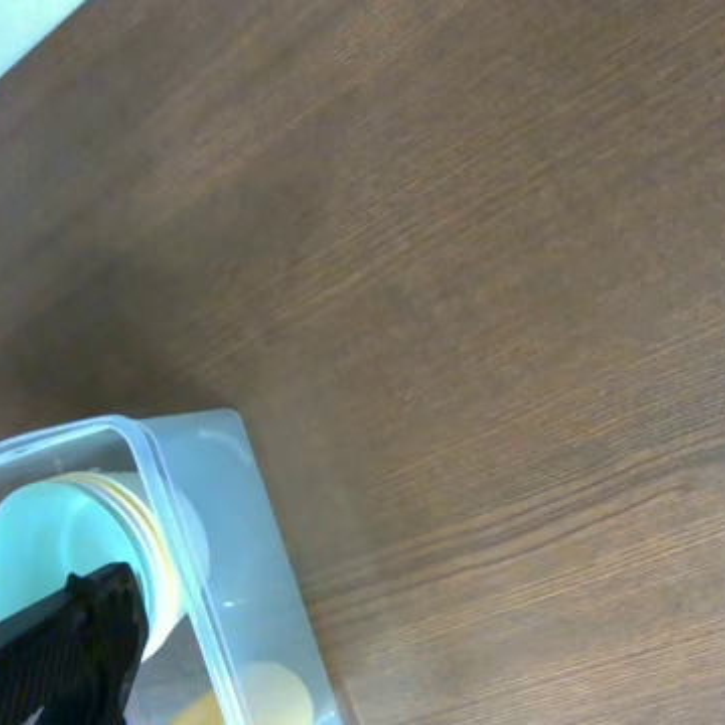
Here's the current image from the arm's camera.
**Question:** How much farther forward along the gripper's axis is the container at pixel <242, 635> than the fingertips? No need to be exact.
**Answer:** Roughly 7 inches ahead of the tips.

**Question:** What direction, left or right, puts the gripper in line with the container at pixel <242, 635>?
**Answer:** Pretty sure it's left.

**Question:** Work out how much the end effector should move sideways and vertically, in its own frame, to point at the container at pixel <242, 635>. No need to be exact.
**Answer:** Go 4 inches left and 8 inches down.

